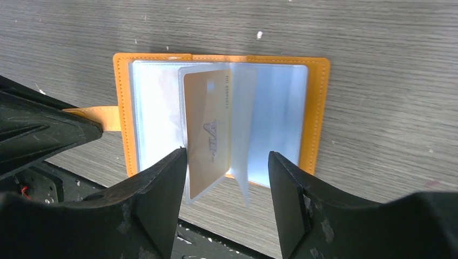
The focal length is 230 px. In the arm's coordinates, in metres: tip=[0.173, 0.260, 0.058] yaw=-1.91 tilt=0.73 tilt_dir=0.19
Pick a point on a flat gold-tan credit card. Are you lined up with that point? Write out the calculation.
Flat gold-tan credit card: at (207, 121)
Where the gripper would land if lowered vertically: (245, 140)
Gap right in the picture ≈ -0.016 m
Gap up in the picture ≈ 0.020 m
Picture right, in the arm's axes = (cos(yaw), sin(yaw)) = (cos(-1.91), sin(-1.91)) = (-0.333, -0.943)
Picture up, in the arm's axes = (-sin(yaw), cos(yaw)) = (0.943, -0.333)
Move = gap right × picture right + gap up × picture up = -0.016 × (-0.333, -0.943) + 0.020 × (0.943, -0.333) = (0.024, 0.008) m
Goal = tip + move = (0.173, 0.260) + (0.024, 0.008) = (0.197, 0.268) m
Distance to move = √(0.024² + 0.008²) = 0.025 m
Lined up (within 0.02 m)? 0.025 ≥ 0.02, so no
